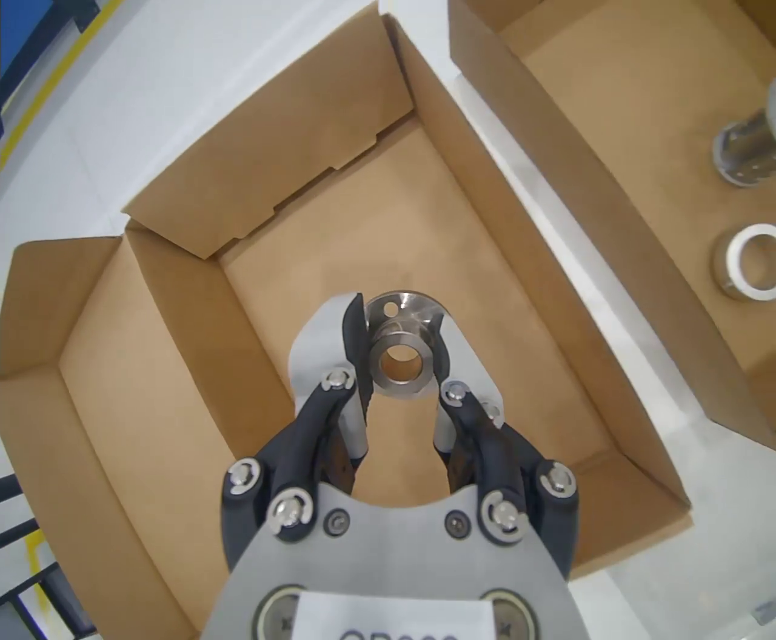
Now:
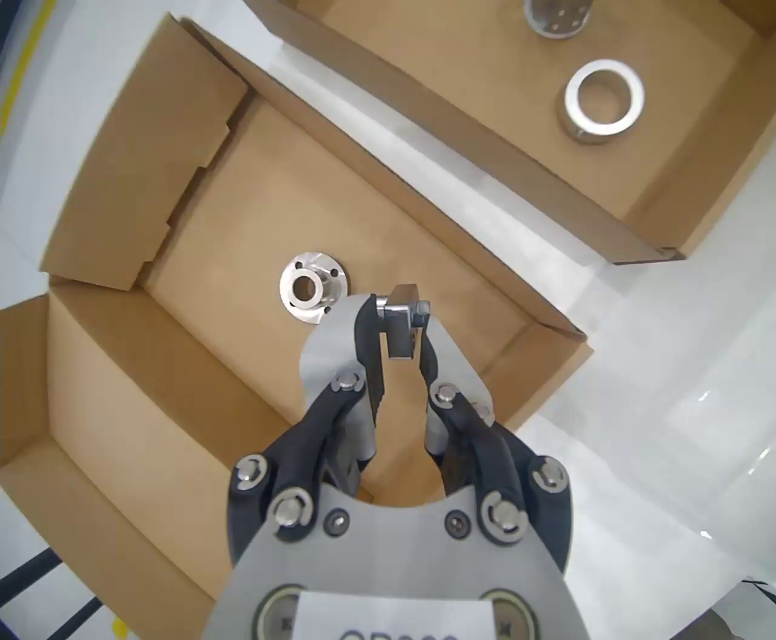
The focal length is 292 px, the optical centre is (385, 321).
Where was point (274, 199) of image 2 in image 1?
[393, 226]
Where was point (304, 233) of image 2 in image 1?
[410, 273]
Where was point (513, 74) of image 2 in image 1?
[682, 199]
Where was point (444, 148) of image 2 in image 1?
[588, 244]
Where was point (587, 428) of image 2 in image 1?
[619, 570]
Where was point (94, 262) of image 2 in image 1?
[185, 223]
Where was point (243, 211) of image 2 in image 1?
[354, 225]
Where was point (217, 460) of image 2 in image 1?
hidden
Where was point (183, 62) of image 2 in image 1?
[370, 61]
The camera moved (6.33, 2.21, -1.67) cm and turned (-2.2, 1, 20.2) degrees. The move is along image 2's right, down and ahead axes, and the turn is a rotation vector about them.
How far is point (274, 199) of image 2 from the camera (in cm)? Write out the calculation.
Same point in image 1: (393, 226)
Lens distortion: small
Corrected for the turn = (393, 226) rotated by (2.2, -1, -20.2) degrees = (352, 218)
Shift in x = 352 - 274 = 78 px
Pixels from centre = 352 - 385 = -33 px
Depth = (focal length · move right - pixels from centre · move ahead) / shift = (292 · 6.33 - (-33) · (-1.67)) / 78 = (1848.36 - 55.11) / 78 = 1793.25 / 78 = 23.0 cm
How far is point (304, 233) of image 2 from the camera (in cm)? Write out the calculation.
Same point in image 1: (410, 273)
Lens distortion: small
Corrected for the turn = (410, 273) rotated by (2.2, -1, -20.2) degrees = (385, 257)
Shift in x = 385 - 304 = 81 px
Pixels from centre = 385 - 385 = 0 px
Depth = (focal length · move right - pixels from centre · move ahead) / shift = (292 · 6.33 - 0 · (-1.67)) / 81 = (1848.36 - 0) / 81 = 1848.36 / 81 = 22.8 cm
